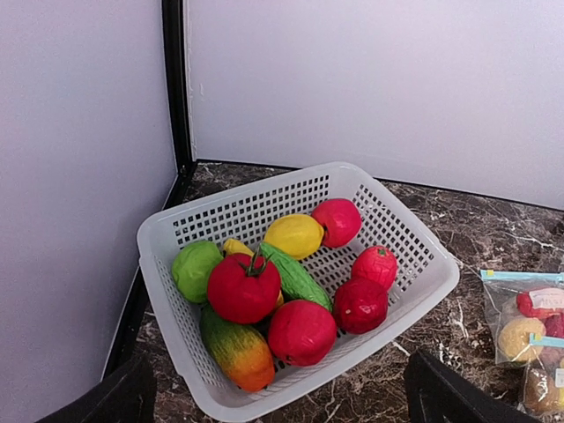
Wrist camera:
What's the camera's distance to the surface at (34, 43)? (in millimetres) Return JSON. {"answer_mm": 173}
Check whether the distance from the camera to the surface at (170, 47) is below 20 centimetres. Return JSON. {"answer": false}
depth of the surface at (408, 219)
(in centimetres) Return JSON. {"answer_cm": 39.8}
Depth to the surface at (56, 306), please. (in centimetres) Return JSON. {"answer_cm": 24.9}
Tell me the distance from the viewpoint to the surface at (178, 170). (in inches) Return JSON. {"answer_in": 25.1}
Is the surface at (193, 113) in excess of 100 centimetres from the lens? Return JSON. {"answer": false}
